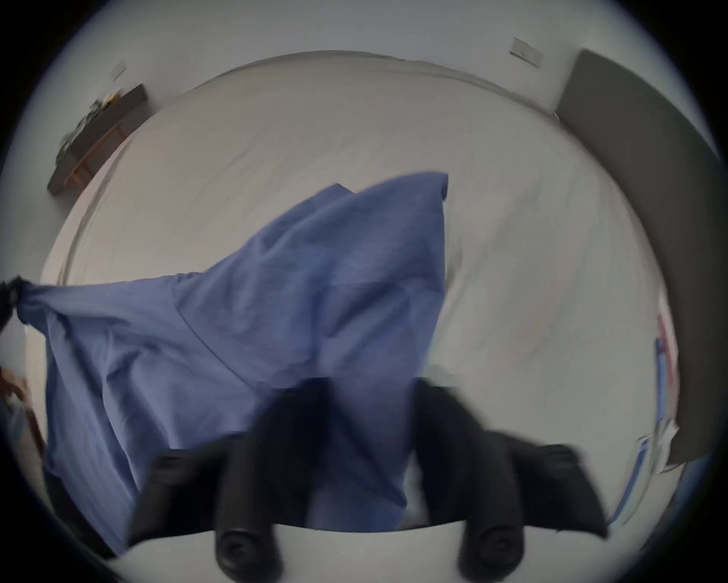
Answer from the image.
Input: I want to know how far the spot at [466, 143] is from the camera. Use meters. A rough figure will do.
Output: 0.20 meters.
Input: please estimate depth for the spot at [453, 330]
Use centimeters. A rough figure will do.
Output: 12 centimeters.
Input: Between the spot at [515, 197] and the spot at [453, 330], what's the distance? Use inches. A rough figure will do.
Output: 7 inches.
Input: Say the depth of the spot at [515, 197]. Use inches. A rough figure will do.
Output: 7 inches.
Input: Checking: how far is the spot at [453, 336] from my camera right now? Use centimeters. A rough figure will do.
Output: 12 centimeters.
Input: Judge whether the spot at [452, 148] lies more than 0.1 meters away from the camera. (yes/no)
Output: Yes.
